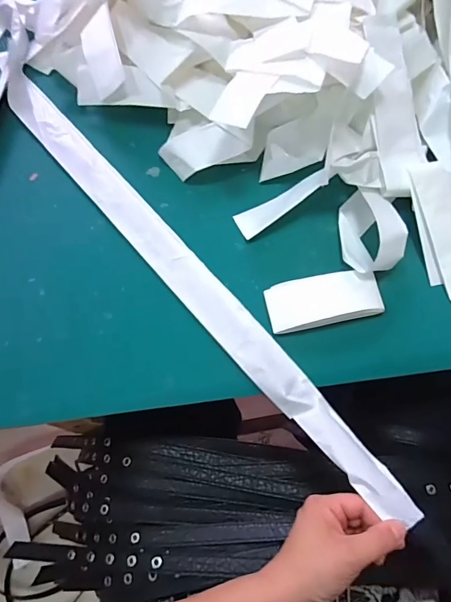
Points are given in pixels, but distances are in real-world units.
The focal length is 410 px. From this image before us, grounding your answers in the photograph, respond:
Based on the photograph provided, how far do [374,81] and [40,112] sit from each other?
0.395 metres

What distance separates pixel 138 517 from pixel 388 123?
49.5cm

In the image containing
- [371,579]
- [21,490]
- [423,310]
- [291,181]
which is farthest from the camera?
[21,490]

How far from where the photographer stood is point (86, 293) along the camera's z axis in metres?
0.437

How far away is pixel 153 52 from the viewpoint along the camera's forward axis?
0.507 meters

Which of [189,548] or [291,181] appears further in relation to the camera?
[291,181]

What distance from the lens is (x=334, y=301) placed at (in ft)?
1.362

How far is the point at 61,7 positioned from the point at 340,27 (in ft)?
1.127

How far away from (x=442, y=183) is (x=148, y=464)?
44.6 cm

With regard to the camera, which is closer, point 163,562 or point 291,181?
point 163,562

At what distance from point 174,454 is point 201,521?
0.251 ft

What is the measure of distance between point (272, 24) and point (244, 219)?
0.208 metres

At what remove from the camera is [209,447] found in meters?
0.469

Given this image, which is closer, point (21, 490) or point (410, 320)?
point (410, 320)

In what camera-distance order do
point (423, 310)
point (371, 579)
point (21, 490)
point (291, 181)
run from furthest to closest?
point (21, 490) > point (291, 181) > point (423, 310) > point (371, 579)

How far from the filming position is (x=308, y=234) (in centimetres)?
45.7

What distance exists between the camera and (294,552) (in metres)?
0.311

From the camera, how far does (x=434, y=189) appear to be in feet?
1.468

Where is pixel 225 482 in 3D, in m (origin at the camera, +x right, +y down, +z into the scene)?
(0.001, 0.197, 0.435)

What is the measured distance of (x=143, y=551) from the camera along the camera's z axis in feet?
1.333

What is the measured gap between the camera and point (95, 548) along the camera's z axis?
0.440 m

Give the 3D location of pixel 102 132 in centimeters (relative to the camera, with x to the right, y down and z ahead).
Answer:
(-15.0, -20.6, 52.5)

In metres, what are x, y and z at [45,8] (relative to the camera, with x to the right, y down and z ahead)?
(-0.229, -0.372, 0.558)
